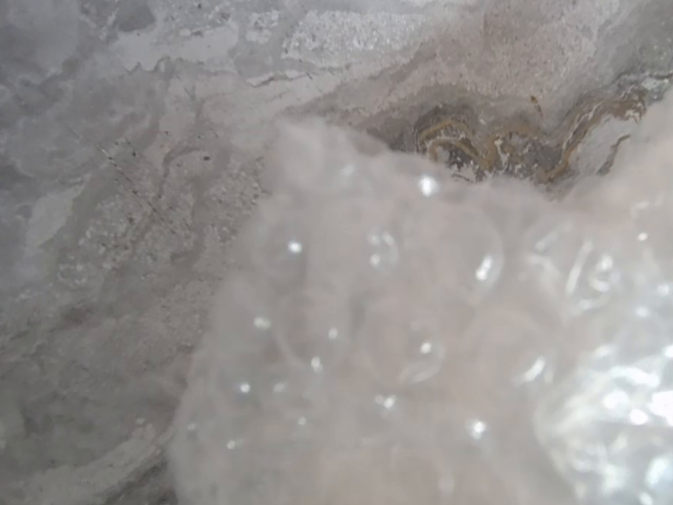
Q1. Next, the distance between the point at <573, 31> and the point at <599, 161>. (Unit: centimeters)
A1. I get 4.1 centimeters.

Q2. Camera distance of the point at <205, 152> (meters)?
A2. It's about 0.156 meters away.

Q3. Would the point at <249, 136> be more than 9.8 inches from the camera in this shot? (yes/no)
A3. No

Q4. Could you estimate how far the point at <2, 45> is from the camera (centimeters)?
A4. About 16.3 centimeters.

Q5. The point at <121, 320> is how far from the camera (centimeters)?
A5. About 15.1 centimeters from the camera.

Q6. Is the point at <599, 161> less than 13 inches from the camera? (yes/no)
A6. Yes

